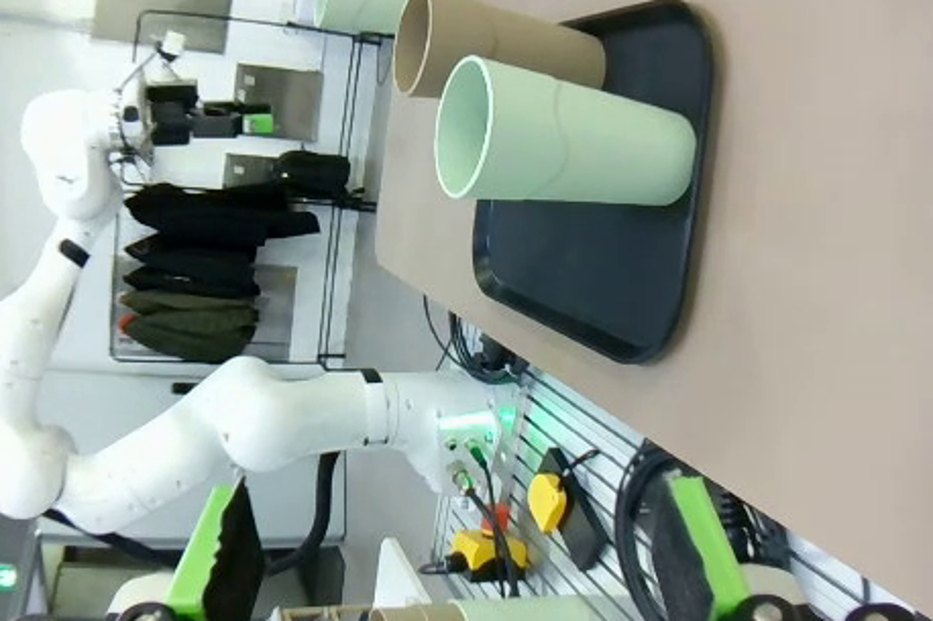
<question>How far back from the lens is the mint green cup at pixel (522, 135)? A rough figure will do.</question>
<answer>Depth: 16 inches.</answer>
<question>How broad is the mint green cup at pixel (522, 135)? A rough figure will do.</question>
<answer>Something like 3 inches.</answer>
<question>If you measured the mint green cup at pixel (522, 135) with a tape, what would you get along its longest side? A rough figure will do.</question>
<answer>Looks like 7 inches.</answer>
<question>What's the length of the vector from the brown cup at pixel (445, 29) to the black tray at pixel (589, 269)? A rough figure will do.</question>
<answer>roughly 9 inches</answer>
